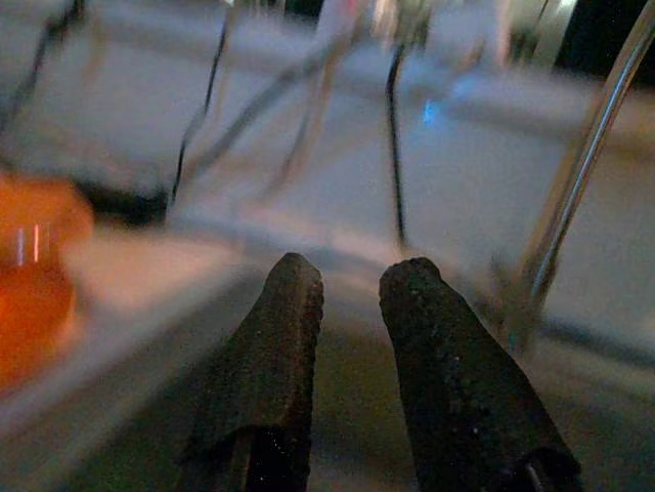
How far is it from the spot at column 340, row 264 over to the spot at column 352, row 45 (millimeters)? Answer in JSON.
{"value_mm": 221}
How far is it from the spot at column 435, row 18 over to the spot at column 462, row 358 (millimeters)? Answer in JSON.
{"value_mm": 365}
How far is it from the spot at column 370, row 55 over to the spot at column 540, row 190 (millimeters)? Answer in JSON.
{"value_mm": 204}
Distance of the spot at column 340, row 264 from camera < 240 mm? Answer in JSON.
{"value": false}
how far away is the spot at column 606, row 338 from the camera in this shot
(in millimeters) Answer in JSON.
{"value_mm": 411}
From the camera, how far is the spot at column 462, row 358 (millimeters)? Answer in JSON.
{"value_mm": 65}
Can you tell how far the spot at column 370, row 55 is from the camera (millimeters)? Answer in JSON.
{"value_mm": 383}
